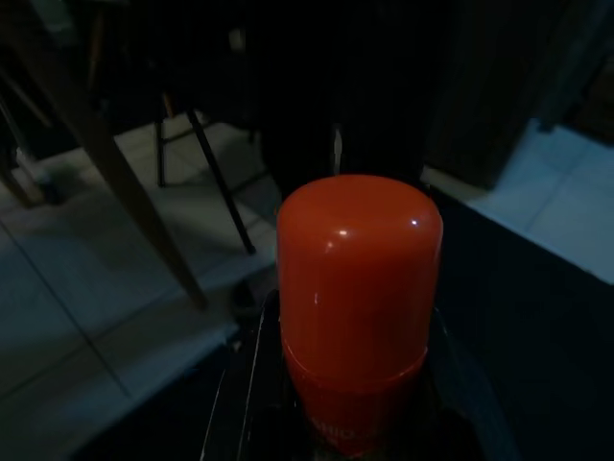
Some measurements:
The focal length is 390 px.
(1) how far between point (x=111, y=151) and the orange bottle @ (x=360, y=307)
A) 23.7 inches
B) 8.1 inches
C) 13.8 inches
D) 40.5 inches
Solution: A
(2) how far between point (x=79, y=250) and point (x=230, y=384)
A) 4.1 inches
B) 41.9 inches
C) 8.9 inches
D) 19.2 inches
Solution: B
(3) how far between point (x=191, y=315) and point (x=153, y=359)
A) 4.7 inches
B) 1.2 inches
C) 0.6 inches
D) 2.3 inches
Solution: A
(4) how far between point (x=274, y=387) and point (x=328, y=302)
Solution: 0.7 inches
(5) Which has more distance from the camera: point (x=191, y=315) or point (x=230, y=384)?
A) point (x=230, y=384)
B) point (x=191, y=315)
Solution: B
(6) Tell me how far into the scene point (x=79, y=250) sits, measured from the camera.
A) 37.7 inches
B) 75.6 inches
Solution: A
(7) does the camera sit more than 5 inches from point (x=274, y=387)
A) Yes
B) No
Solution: B
